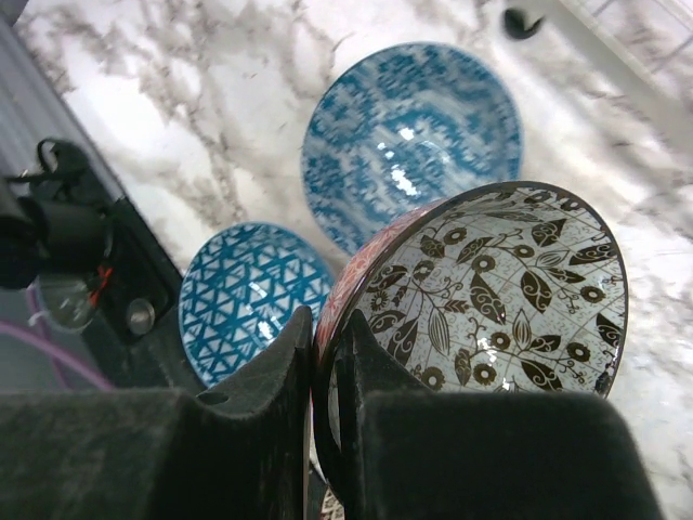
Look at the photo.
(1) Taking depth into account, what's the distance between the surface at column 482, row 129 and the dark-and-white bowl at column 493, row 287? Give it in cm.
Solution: ~11.0 cm
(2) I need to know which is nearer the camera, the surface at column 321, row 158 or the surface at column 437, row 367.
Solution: The surface at column 437, row 367
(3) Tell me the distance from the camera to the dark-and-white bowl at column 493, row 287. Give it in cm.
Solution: ~17.3 cm
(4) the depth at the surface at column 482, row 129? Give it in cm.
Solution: ~24.1 cm
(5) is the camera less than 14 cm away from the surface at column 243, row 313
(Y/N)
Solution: N
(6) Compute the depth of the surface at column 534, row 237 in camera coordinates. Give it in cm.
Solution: ~16.1 cm
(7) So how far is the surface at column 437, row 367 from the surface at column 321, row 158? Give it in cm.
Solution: ~14.3 cm
